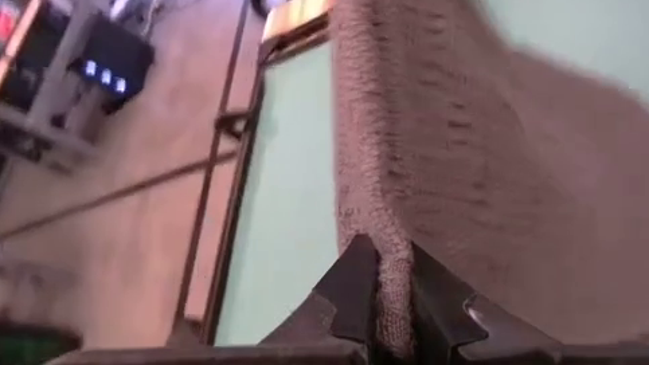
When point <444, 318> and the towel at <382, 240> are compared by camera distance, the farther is the towel at <382, 240>.
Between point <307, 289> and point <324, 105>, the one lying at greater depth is point <324, 105>.
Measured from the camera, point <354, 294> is 7.3 centimetres away.
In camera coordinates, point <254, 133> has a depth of 81.9 centimetres.
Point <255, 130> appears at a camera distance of 82.2 centimetres.
